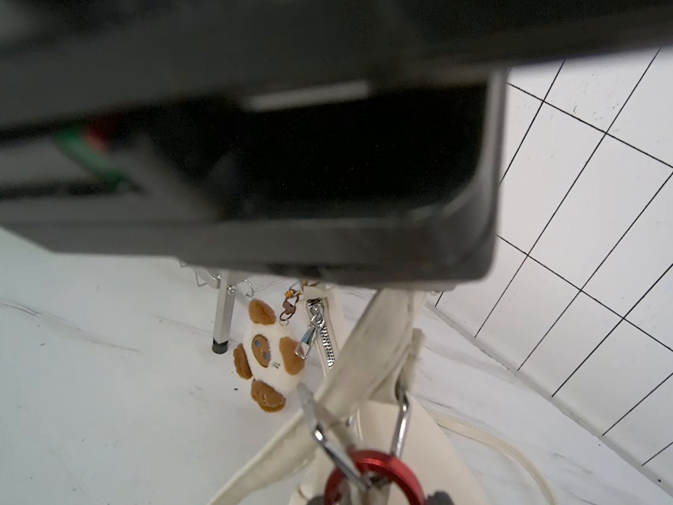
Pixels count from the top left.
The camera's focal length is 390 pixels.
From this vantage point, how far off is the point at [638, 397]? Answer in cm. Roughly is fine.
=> 44
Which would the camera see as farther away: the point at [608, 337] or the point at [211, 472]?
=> point at [608, 337]
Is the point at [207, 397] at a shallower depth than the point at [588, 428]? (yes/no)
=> yes
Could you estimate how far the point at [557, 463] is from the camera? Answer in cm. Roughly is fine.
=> 41
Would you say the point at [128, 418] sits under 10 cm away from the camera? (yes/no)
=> no
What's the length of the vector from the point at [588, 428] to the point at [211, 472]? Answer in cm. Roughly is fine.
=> 48
